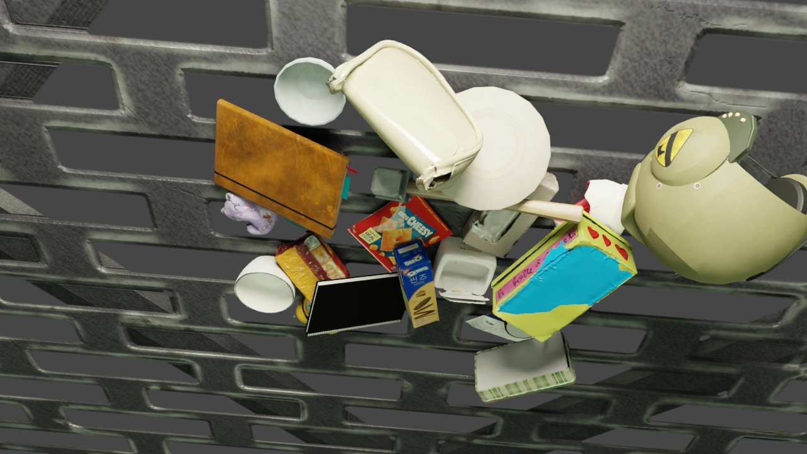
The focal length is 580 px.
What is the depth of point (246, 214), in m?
1.023
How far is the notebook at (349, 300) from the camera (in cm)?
112.9
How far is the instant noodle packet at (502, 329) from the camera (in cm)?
118.9
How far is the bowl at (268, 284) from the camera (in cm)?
112.9
